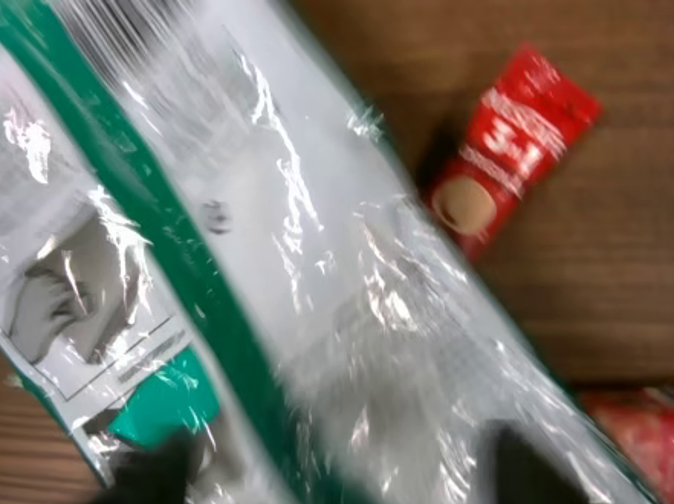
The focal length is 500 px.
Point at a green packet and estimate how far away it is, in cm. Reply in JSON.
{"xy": [197, 261], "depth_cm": 14.4}
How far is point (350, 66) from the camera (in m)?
0.17
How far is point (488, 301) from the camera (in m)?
0.15
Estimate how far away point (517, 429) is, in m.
0.14
